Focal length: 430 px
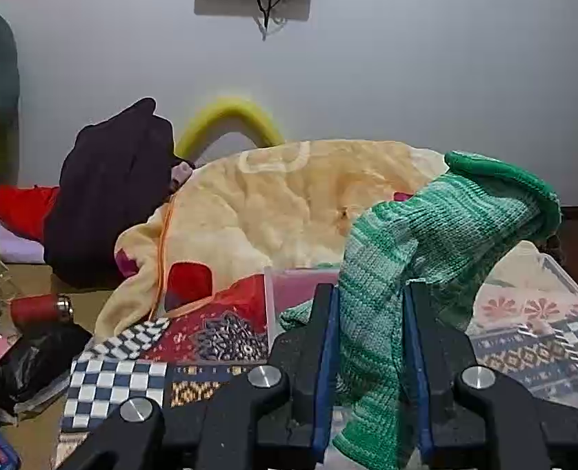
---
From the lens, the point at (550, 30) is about 143 centimetres away.
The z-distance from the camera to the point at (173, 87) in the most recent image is 147 centimetres.
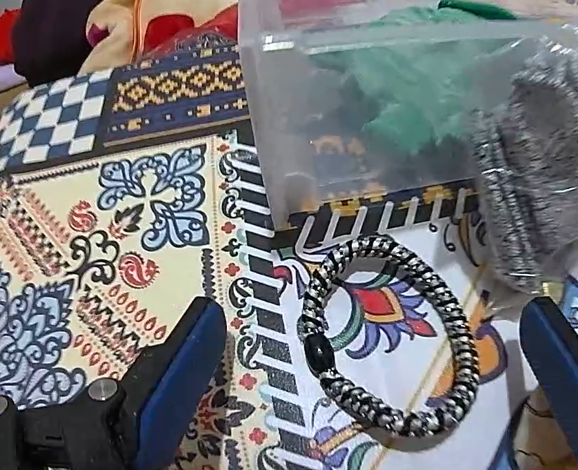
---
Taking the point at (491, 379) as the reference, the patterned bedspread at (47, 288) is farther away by 3 centimetres.
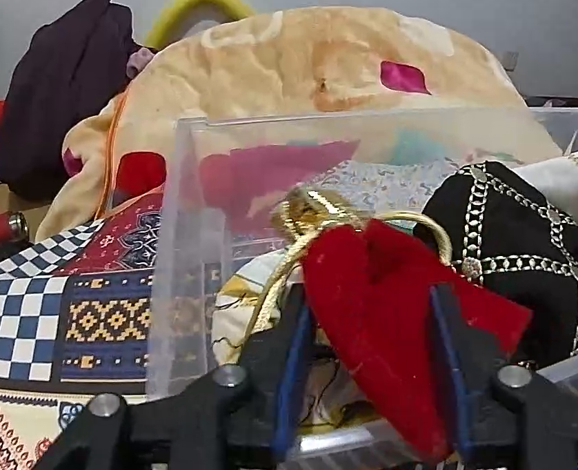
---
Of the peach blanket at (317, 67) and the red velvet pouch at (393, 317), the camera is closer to the red velvet pouch.
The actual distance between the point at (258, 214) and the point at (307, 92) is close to 45 centimetres.
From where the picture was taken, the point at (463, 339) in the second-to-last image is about 12 centimetres away.
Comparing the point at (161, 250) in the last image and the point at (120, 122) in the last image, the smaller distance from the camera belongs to the point at (161, 250) in the last image.
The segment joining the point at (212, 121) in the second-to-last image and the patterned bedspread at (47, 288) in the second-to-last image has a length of 11 centimetres.
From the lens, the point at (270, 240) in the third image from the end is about 75 centimetres away.
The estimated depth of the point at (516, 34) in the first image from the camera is 144 centimetres.
